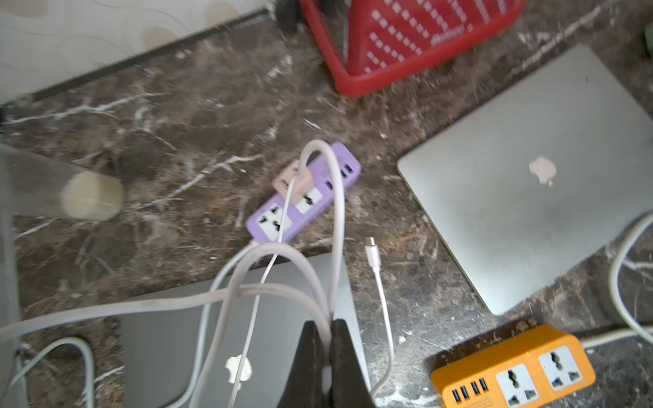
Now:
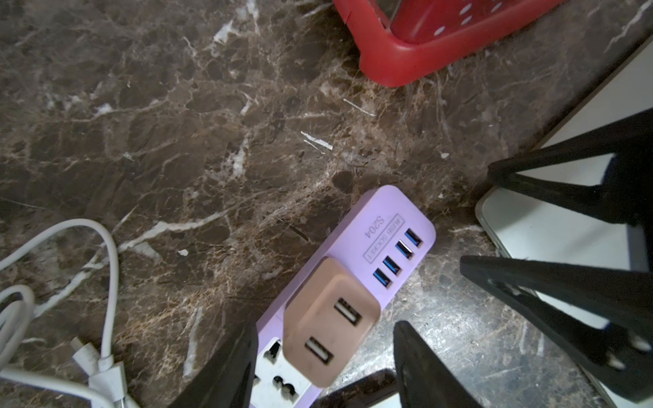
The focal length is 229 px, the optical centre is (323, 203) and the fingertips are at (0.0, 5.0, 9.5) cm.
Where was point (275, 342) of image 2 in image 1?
[275, 206]
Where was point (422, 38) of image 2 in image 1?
[361, 72]
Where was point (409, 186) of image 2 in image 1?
[359, 150]
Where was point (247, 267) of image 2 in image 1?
[270, 181]
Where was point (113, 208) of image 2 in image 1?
[216, 148]
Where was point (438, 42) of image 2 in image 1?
[372, 75]
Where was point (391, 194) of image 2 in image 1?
[338, 146]
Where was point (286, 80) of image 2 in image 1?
[300, 94]
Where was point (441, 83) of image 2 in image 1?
[386, 96]
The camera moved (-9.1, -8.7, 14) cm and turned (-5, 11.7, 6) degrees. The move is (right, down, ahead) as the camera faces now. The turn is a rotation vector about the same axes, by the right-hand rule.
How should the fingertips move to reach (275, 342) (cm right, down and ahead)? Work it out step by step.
Match in image 1: (275, 206)
Lens distortion: small
With the camera's turn undone = (275, 206) rotated by (5, -11.7, -6) degrees = (223, 193)
Disparity in y = 193 − 342 = -149 px
Pixels from centre = 193 − 203 = -10 px
Depth = (focal length × move down − pixels from centre × move ahead) ÷ disparity = (229 × (-8.7) − (-10) × 14) ÷ (-149) = (-1992.3 − (-140)) ÷ (-149) = -1852.3 ÷ (-149) = 12.4 cm
Right of the camera ≈ -2.6 cm
Down from the camera ≈ 7.1 cm
From the fingertips = (right, down, depth) − fingertips = (-2.6, 7.1, 12.4) − (0.0, 5.0, 9.5) = (-2.6, 2.1, 2.9) cm
Between the fingers? no
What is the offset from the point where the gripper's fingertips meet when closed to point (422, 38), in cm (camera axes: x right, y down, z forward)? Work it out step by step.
Match in image 1: (361, 72)
Lens distortion: small
With the camera's turn undone = (361, 72) rotated by (5, -11.7, -6) degrees = (299, 44)
Disparity in x = 299 − 422 = -123 px
Pixels from centre = 299 − 323 = -24 px
Depth = (focal length × move right − pixels from centre × move ahead) ÷ disparity = (229 × (-9.1) − (-24) × 14) ÷ (-123) = (-2083.9 − (-336)) ÷ (-123) = -1747.9 ÷ (-123) = 14.2 cm
Right of the camera ≈ 6.1 cm
Down from the camera ≈ -9.7 cm
From the fingertips = (right, down, depth) − fingertips = (6.1, -9.7, 14.2) − (0.0, 5.0, 9.5) = (6.1, -14.7, 4.7) cm
Between the fingers? no
